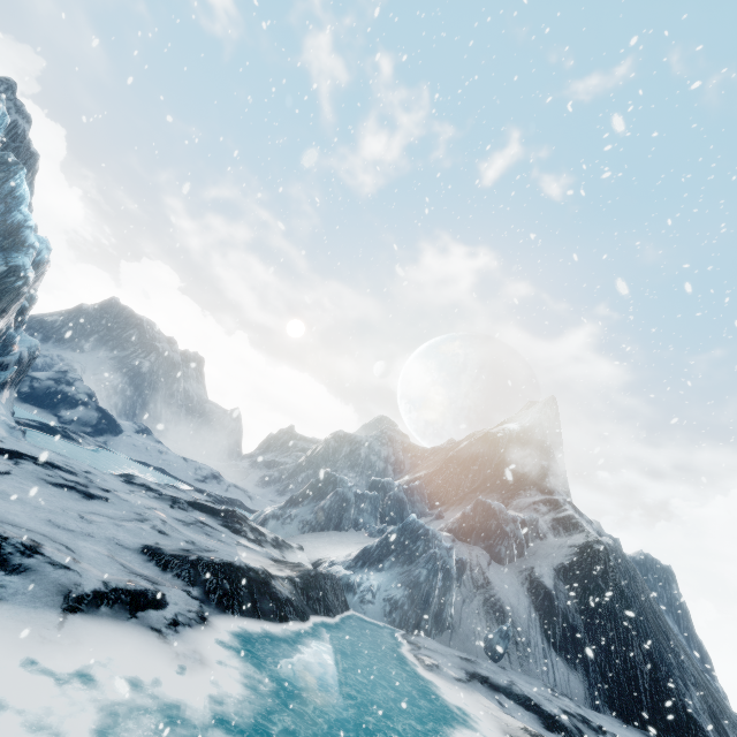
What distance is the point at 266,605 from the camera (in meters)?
12.4

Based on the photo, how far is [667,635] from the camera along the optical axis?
25.2m

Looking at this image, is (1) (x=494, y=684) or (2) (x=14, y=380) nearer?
(1) (x=494, y=684)

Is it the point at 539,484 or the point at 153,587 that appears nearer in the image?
the point at 153,587

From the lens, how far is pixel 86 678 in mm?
5984

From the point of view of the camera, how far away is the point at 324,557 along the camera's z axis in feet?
85.3

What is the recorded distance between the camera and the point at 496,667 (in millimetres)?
19547

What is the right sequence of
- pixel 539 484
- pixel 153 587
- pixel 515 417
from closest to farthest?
pixel 153 587 < pixel 539 484 < pixel 515 417

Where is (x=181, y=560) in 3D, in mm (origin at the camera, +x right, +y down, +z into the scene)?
(-6145, 6297, 12102)

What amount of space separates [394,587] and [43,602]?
18.8 meters

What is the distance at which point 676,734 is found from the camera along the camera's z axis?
19.7 meters

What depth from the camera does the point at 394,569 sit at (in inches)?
923

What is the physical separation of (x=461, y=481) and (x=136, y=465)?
39010 millimetres

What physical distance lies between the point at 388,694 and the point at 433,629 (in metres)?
11.1

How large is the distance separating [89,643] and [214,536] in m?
13.8

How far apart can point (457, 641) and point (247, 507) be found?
3446cm

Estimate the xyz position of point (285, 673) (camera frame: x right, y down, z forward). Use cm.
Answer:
(-217, 792, 958)

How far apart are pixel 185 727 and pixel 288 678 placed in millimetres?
3948

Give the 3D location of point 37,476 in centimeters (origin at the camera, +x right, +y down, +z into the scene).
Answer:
(-1306, 425, 1454)

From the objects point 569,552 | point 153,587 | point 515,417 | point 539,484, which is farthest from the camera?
point 515,417

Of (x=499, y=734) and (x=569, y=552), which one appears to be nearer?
(x=499, y=734)

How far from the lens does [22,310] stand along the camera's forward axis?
89.5 ft

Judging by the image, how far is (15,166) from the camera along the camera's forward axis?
75.7 feet
